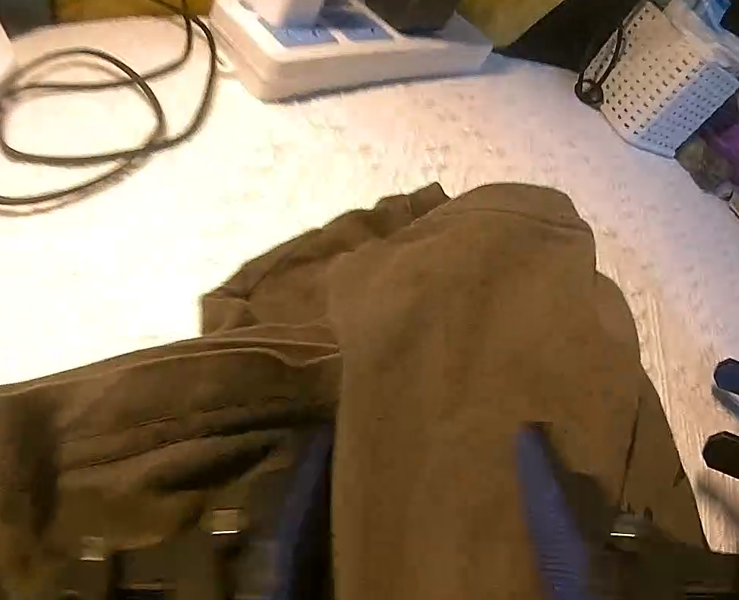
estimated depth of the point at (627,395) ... 13 cm
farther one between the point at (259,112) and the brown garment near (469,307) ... the point at (259,112)
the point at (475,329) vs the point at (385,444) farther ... the point at (475,329)
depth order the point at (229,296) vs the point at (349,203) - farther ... the point at (349,203)
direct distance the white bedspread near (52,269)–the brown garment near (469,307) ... 14 cm
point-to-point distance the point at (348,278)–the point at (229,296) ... 4 cm
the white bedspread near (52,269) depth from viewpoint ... 13 cm
